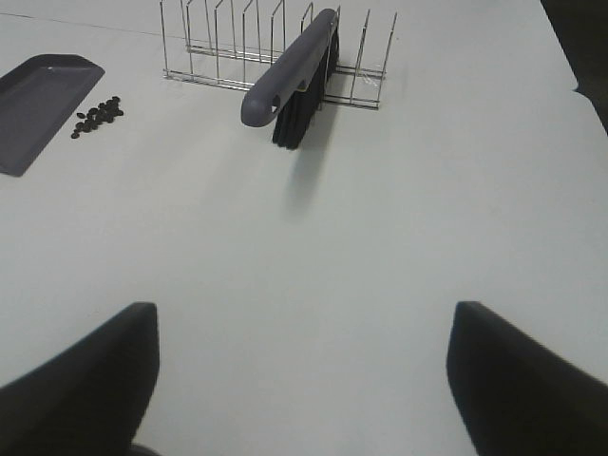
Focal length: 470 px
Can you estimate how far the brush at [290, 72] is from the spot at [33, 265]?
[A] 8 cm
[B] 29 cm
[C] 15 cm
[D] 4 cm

[B] 29 cm

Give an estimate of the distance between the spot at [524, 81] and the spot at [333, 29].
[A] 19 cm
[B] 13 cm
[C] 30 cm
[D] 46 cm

[C] 30 cm

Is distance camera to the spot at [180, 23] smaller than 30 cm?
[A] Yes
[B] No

[B] No

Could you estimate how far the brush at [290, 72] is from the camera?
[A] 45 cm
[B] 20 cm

[A] 45 cm

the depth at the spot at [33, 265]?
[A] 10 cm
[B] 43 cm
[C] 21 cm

[B] 43 cm

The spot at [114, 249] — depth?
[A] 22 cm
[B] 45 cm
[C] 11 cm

[B] 45 cm

